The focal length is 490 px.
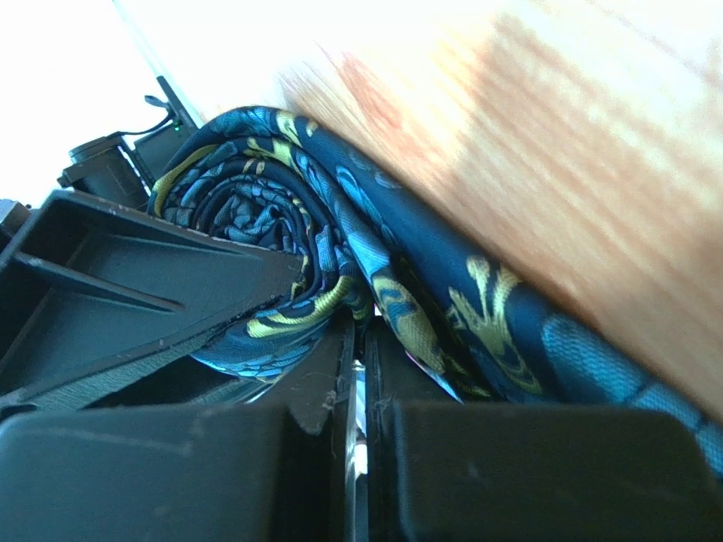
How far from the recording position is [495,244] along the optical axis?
0.074 metres

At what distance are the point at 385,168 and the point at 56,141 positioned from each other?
0.843 m

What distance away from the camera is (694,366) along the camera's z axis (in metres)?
0.050

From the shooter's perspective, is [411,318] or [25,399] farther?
[25,399]

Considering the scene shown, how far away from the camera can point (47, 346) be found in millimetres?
138

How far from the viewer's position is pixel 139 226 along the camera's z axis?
151 mm

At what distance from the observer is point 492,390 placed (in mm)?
92

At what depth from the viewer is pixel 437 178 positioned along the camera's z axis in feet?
0.263

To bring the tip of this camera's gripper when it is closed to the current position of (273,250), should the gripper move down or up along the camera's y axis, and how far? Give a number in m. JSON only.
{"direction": "up", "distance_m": 0.023}

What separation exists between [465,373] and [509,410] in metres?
0.063

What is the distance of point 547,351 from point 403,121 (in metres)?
0.042

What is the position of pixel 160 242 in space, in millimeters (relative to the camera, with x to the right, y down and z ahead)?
(-64, -9, 154)

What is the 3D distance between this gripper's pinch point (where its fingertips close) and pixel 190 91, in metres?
0.315

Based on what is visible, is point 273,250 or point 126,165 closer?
point 273,250

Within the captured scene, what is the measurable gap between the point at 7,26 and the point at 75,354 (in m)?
0.798

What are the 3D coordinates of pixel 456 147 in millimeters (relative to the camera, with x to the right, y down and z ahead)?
(14, -18, 69)

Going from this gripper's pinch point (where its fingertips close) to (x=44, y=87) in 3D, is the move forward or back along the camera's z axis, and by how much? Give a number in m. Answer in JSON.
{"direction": "forward", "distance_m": 0.588}

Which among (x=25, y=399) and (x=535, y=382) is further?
(x=25, y=399)

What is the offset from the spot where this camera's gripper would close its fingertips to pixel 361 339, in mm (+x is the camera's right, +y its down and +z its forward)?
(0, 1, -23)

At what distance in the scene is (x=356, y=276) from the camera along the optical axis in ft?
0.415

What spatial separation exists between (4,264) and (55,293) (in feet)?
0.055

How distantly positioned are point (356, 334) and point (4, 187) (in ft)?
2.819

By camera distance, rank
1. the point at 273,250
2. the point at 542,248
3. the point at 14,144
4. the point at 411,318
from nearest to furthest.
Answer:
the point at 542,248 → the point at 411,318 → the point at 273,250 → the point at 14,144

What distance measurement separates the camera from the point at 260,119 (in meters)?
0.140

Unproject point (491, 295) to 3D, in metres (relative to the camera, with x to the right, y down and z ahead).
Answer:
(0.020, 0.004, 0.075)

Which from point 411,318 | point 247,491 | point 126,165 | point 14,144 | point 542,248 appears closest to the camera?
point 247,491

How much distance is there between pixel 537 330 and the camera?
68 mm
